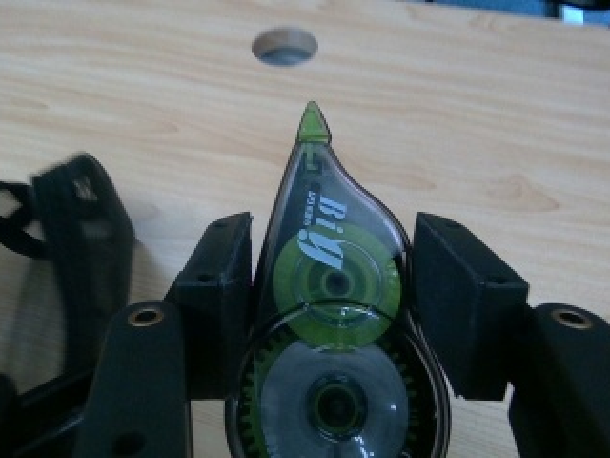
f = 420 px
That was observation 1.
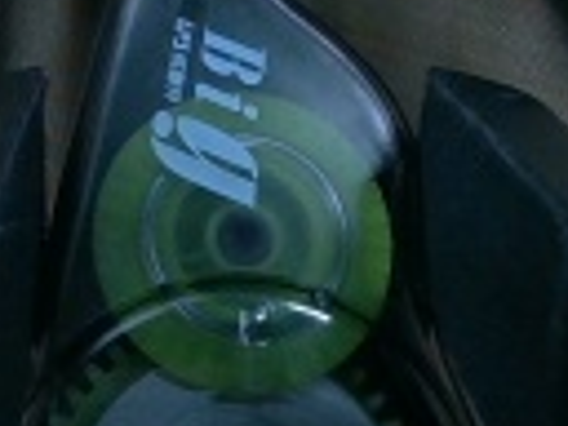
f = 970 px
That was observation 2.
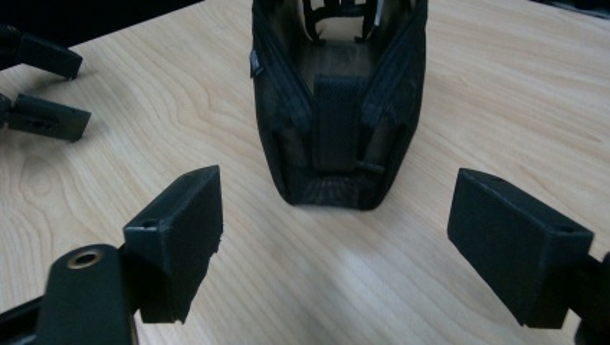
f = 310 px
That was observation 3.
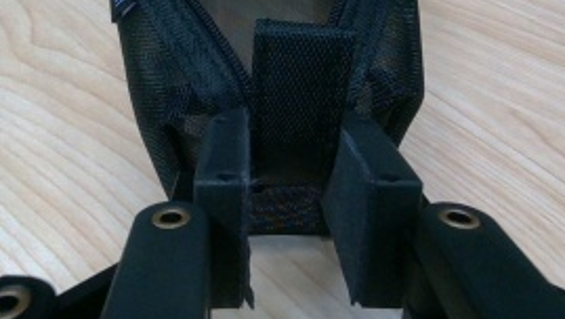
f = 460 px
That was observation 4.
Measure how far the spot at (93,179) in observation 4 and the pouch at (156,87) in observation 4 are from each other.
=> 8.9 centimetres or so.
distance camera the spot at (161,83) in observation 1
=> It's 29.0 centimetres away.
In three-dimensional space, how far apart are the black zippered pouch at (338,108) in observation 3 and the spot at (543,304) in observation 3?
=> ~8.5 centimetres
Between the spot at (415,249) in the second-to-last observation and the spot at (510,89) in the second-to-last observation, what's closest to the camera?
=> The spot at (415,249) in the second-to-last observation is closer.
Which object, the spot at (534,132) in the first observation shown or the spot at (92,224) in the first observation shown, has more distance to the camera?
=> That would be the spot at (534,132) in the first observation shown.
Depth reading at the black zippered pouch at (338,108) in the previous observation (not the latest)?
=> It's about 12.1 centimetres away.
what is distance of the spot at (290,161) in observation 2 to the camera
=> Looks like 9.0 centimetres.
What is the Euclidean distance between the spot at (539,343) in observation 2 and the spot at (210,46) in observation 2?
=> 3.8 centimetres or so.
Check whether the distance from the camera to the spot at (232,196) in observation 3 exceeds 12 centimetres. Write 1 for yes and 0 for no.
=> 1
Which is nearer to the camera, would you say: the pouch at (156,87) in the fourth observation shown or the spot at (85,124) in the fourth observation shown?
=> I'd say the pouch at (156,87) in the fourth observation shown.
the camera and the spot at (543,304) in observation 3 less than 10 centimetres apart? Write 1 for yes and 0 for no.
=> 1
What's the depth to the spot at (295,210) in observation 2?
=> Roughly 8.9 centimetres.
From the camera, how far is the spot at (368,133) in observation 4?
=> 9.0 centimetres from the camera.
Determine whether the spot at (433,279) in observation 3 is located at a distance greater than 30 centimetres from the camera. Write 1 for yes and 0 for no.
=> 0
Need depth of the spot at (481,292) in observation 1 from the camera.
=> That's 7.0 centimetres.
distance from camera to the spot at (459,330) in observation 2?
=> Its depth is about 9.3 centimetres.
